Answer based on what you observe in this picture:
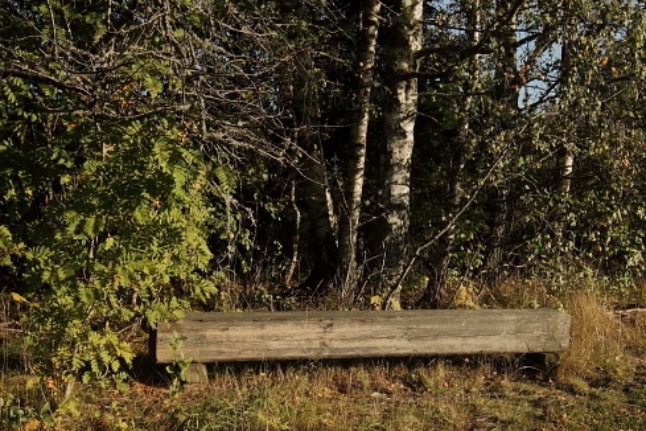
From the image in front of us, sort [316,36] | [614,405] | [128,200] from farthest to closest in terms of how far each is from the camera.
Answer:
[316,36] > [614,405] > [128,200]

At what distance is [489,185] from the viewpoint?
30.2 ft

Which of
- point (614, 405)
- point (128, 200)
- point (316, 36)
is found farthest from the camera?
point (316, 36)

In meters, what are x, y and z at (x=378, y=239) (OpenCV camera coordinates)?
(0.62, 0.28, 9.18)

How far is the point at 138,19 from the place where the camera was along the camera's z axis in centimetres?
602

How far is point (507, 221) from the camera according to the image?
32.7 feet

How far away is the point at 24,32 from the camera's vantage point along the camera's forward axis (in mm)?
6389

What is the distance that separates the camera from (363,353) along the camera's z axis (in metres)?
7.25

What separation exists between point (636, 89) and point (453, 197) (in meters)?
2.26

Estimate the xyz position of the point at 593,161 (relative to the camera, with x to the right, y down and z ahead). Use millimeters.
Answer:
(3087, -603, 9326)

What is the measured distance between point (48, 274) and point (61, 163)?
792 millimetres

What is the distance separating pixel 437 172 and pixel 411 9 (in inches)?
77.1

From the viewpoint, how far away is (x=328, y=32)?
866 cm

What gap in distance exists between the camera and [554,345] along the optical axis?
7.70 m

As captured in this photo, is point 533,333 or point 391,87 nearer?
point 533,333

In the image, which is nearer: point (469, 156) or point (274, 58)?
point (274, 58)

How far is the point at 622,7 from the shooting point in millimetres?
8464

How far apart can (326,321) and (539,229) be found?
3.63 meters

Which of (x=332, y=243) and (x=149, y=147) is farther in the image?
(x=332, y=243)

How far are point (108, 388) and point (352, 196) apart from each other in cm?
356

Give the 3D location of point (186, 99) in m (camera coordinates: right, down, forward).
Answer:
(-0.95, -0.81, 5.89)

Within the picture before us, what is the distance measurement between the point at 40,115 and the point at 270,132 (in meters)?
2.18

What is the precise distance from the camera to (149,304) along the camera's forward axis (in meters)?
5.77
